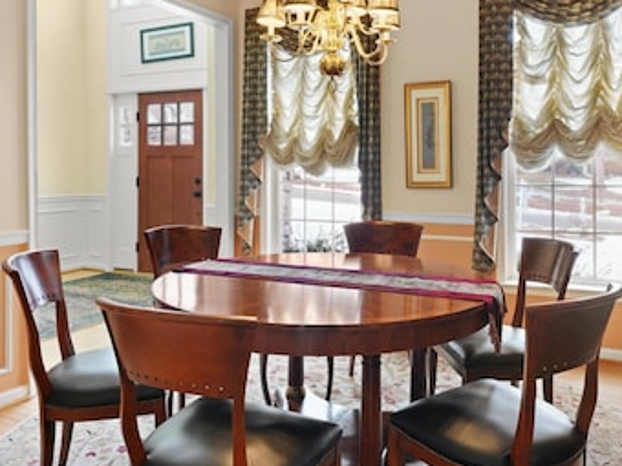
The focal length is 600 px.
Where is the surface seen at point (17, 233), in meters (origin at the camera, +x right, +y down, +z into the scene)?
(-1.62, -0.01, 3.38)

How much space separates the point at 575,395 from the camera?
3448 millimetres

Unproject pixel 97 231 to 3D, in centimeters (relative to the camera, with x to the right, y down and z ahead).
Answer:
(-251, -4, 716)

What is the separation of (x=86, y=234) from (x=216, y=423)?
5854 mm

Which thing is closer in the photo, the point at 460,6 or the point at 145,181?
the point at 460,6

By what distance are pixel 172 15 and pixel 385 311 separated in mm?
5447

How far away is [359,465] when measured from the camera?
88.0 inches

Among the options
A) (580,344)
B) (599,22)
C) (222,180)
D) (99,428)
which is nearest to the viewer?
(580,344)

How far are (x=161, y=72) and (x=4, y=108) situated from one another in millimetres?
3392

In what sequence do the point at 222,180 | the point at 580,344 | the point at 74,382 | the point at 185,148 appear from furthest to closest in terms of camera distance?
1. the point at 185,148
2. the point at 222,180
3. the point at 74,382
4. the point at 580,344

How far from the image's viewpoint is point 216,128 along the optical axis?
5.15 m

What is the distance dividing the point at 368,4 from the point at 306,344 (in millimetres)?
1491

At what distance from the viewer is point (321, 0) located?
14.6 ft

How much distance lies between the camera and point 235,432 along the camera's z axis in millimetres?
1542

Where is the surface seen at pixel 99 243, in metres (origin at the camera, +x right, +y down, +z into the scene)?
(-2.48, 0.11, 7.16)

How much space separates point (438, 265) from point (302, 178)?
2450mm

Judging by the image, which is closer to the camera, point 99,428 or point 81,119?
point 99,428

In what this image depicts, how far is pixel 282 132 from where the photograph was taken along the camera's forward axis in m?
4.84

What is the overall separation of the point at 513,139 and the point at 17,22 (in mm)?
3146

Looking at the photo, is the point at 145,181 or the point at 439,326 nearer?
the point at 439,326

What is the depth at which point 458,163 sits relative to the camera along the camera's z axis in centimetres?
428

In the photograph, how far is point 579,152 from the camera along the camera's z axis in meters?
3.80

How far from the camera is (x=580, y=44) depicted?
3744 mm
